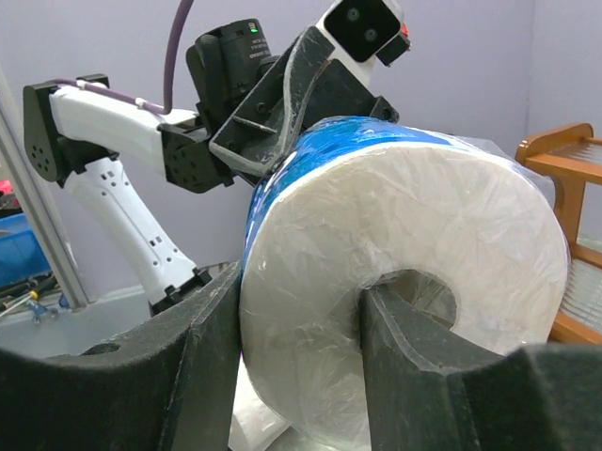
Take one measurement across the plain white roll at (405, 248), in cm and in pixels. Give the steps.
Actual size ≈ 9.9 cm
Opposite edges: (244, 347), (524, 177)
Size in pixels = √((524 − 244)² + (347 − 177)²) = 328 px
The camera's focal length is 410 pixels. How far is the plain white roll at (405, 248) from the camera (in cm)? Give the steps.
Depth = focal length × actual size / size in pixels = 410 × 9.9 / 328 = 12.4 cm
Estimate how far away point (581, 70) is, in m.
0.750
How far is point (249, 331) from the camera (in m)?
0.125
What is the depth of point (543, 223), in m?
0.123
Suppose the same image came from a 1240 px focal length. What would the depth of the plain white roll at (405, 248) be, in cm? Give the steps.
Depth = focal length × actual size / size in pixels = 1240 × 9.9 / 328 = 37.4 cm
